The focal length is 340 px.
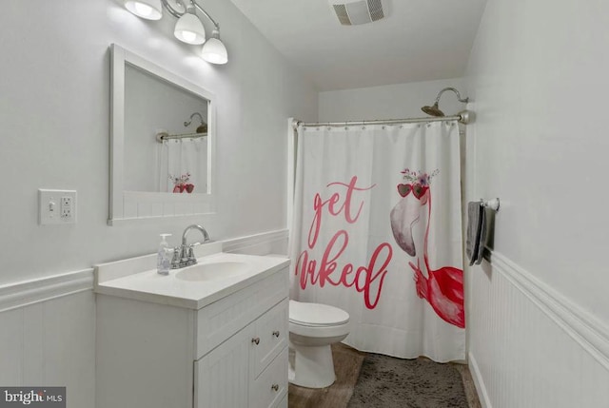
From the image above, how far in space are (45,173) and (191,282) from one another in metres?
0.59

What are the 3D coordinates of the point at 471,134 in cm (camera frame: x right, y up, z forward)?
(117, 49, 235)

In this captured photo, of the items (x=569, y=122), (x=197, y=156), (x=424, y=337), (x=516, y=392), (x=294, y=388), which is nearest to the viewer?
(x=569, y=122)

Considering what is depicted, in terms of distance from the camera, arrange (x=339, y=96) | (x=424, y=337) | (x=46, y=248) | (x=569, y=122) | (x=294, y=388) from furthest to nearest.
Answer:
1. (x=339, y=96)
2. (x=424, y=337)
3. (x=294, y=388)
4. (x=46, y=248)
5. (x=569, y=122)

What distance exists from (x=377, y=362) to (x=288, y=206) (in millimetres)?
1367

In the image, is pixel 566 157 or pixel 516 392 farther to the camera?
pixel 516 392

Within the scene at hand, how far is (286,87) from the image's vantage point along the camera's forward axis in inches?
110

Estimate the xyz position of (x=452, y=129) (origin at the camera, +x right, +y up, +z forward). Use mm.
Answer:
(1089, 546, 2473)

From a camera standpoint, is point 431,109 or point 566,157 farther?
point 431,109

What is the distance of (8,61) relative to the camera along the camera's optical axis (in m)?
0.97

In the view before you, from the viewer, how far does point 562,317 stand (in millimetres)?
866

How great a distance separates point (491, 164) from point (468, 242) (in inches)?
18.8

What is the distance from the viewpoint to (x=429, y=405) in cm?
193

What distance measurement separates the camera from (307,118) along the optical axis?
10.8 feet

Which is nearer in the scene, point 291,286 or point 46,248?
point 46,248

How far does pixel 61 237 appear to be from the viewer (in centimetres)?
111

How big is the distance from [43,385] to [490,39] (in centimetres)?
248

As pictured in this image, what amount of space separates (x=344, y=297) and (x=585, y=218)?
2021 millimetres

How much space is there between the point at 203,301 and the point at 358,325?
1.82m

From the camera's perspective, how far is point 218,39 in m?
1.74

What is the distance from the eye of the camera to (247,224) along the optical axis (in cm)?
221

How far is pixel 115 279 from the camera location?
4.16 feet

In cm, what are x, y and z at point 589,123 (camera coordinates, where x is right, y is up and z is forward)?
(66, 19, 78)
